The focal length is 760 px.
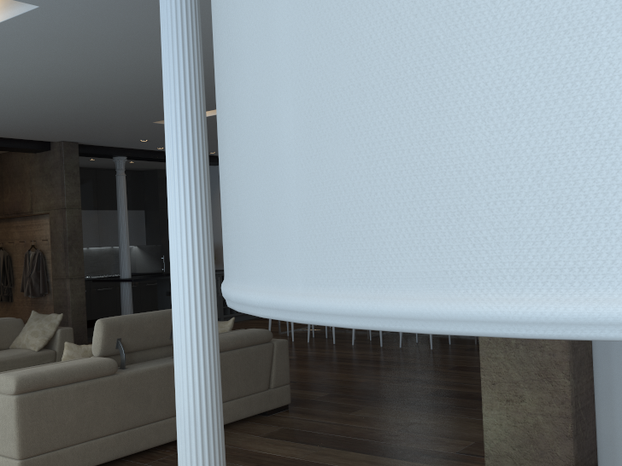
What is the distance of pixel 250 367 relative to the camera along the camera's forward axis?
19.4 feet

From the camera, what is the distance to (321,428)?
5.63 meters

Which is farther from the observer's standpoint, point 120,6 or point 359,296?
point 120,6

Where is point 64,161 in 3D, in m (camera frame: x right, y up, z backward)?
(-3.52, 1.02, -10.66)

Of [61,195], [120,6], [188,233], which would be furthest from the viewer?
[61,195]

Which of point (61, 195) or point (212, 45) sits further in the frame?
point (61, 195)

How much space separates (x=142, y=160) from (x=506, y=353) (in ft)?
31.1

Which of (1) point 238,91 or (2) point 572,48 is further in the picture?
(1) point 238,91

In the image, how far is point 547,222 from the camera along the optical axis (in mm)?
311

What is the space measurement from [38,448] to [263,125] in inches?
175

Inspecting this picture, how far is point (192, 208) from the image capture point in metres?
2.83

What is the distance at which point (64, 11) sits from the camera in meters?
4.95

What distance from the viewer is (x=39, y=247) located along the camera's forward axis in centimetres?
1122

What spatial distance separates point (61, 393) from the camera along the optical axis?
451 cm

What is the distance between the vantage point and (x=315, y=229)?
0.39 m

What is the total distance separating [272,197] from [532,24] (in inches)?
6.9

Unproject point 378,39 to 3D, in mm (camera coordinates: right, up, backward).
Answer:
(32, 91, -358)

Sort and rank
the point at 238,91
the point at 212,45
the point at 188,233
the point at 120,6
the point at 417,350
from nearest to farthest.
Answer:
the point at 238,91
the point at 188,233
the point at 120,6
the point at 212,45
the point at 417,350

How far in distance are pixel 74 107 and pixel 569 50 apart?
852 centimetres

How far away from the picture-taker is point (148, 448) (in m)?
5.04

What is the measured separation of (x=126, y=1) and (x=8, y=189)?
7566 millimetres

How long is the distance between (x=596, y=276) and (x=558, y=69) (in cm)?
8

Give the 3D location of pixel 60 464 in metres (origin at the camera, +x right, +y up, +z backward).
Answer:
(-1.51, -1.40, -4.48)
